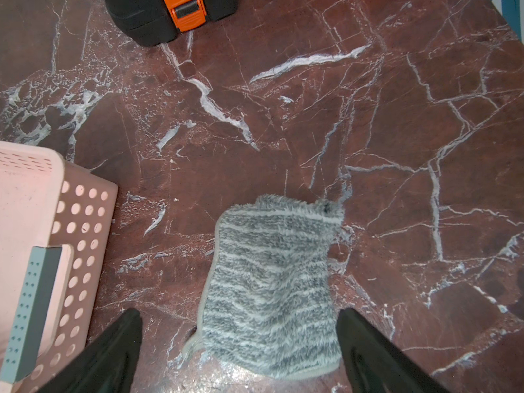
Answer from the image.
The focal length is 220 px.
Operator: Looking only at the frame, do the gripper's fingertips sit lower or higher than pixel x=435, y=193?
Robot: Lower
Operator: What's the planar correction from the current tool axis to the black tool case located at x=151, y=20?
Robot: Left 9.2 cm / up 13.4 cm
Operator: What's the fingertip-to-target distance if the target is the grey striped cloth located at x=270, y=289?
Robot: Around 7.2 cm
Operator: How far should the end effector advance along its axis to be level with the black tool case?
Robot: Around 21.1 cm
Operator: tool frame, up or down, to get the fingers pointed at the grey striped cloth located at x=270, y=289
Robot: Down
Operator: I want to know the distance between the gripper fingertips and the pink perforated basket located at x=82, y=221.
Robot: Around 16.7 cm
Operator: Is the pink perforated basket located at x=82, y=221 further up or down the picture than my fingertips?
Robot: Up
